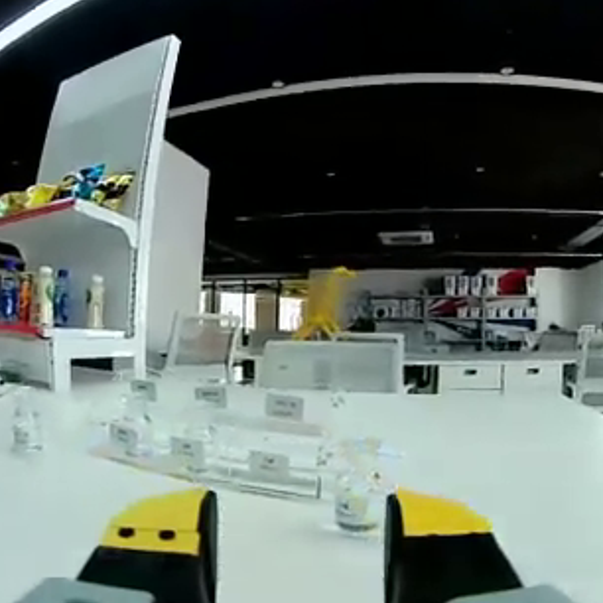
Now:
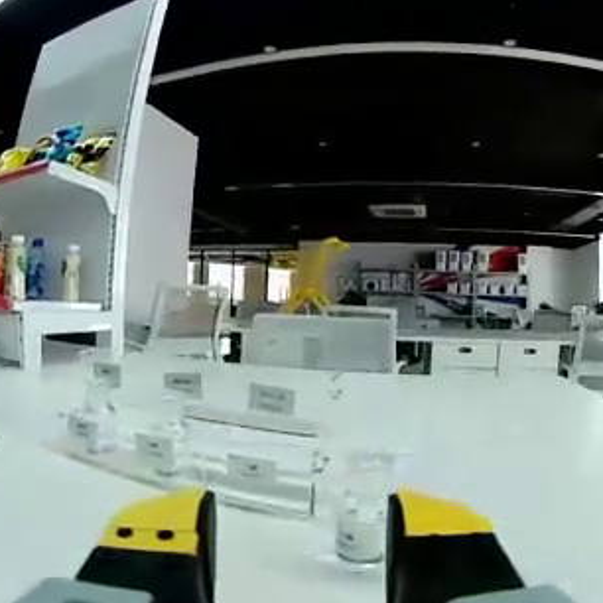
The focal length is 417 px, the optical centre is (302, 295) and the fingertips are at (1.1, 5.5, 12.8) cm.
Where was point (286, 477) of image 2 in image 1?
[297, 471]
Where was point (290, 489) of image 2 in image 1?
[300, 479]
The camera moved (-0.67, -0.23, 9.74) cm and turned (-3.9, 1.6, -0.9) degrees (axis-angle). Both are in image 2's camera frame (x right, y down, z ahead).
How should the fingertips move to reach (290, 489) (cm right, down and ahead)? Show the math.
In image 1: (300, 479)
Lens distortion: noticeable, but triangulation still works here
Corrected for the turn = (300, 479) rotated by (3.9, -1.6, 0.9) degrees = (286, 446)
Parallax in y = 446 − 489 = -43 px
Pixels from centre = 446 − 295 = 151 px
Depth = (focal length × move down − pixels from centre × move ahead) ÷ parallax = (417 × (-0.23) − 151 × 9.74) ÷ (-43) = (-95.91 − 1470.74) ÷ (-43) = -1566.65 ÷ (-43) = 36.4 cm
Right of the camera ≈ -1.1 cm
Down from the camera ≈ 18.3 cm
From the fingertips = (right, down, depth) − fingertips = (-1.1, 18.3, 36.4) − (1.1, 5.5, 12.8) = (-2.2, 12.8, 23.6) cm
Between the fingers? no
